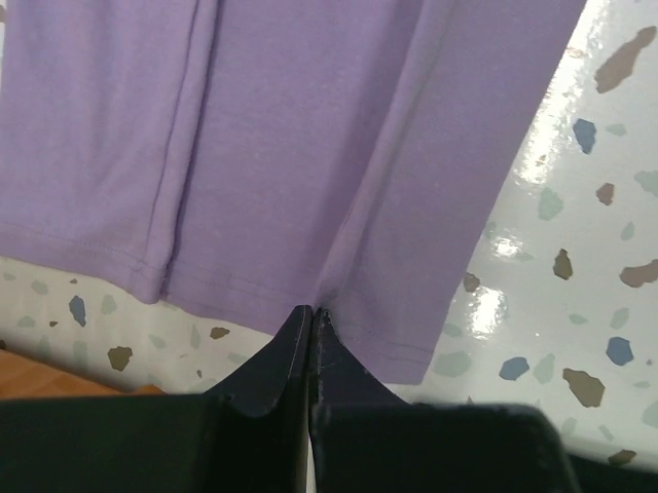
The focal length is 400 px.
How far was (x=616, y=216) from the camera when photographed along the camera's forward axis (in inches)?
7.39

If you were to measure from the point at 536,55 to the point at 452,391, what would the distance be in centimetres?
17.2

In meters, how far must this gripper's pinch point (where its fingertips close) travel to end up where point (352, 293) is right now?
0.063

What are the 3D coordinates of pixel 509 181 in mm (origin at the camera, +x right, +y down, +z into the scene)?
(84, -33, 192)

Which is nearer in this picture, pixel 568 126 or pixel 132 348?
pixel 568 126

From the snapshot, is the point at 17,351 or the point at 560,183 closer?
the point at 560,183

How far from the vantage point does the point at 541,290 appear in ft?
0.657

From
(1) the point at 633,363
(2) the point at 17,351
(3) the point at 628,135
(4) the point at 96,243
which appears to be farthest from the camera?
(2) the point at 17,351

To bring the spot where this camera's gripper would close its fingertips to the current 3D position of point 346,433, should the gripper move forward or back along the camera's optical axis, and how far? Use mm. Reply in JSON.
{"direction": "back", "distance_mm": 117}

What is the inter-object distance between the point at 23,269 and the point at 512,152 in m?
0.291

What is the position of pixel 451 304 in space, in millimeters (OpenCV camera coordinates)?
(60, 29, 209)

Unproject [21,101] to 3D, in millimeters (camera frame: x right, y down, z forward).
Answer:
(-177, -83, 222)

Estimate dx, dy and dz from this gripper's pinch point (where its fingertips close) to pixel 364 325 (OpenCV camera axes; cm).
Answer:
(2.3, 1.5, 6.4)

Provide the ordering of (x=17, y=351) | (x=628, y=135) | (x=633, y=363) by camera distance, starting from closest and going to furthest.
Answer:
(x=628, y=135) < (x=633, y=363) < (x=17, y=351)

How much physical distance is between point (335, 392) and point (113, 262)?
8.05 inches

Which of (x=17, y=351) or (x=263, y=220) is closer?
(x=263, y=220)

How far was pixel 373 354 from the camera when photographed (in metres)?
0.216

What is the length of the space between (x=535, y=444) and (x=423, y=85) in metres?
0.181

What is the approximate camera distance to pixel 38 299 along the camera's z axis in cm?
24.9

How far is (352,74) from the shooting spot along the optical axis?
0.630 ft

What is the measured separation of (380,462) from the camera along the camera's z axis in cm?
3.0

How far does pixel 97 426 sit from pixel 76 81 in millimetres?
244

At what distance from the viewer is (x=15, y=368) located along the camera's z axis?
0.721 ft

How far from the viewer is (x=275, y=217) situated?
213 mm

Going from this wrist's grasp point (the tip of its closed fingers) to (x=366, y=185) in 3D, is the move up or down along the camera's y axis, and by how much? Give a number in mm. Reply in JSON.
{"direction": "up", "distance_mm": 56}

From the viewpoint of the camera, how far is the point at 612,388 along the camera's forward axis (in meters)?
0.205
